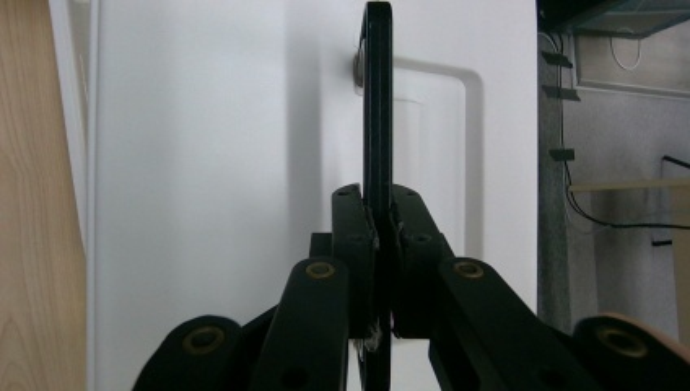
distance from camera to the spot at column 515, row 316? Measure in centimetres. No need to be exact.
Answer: 6 cm
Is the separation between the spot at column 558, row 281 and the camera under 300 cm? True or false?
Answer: True
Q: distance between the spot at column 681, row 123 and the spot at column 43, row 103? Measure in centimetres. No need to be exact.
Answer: 241 cm
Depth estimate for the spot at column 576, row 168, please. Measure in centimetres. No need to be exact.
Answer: 144 cm
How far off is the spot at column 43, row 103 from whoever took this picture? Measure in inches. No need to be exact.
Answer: 11 in
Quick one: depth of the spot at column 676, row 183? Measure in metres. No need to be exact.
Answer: 1.11 m
